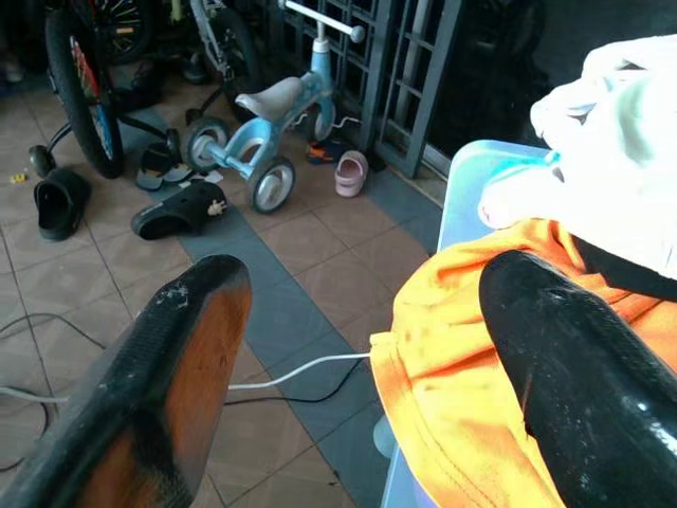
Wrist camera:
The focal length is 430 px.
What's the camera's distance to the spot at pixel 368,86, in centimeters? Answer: 124.7 centimeters, roughly.
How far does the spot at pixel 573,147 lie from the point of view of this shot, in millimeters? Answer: 207 millimeters from the camera.
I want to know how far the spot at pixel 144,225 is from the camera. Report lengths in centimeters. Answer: 106.8 centimeters or so.
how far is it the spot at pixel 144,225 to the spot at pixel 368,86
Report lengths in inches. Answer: Straight line: 28.6 inches.
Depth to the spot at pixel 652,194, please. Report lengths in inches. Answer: Somewhere near 6.9 inches.
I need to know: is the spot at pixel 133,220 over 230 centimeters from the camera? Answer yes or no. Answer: No.
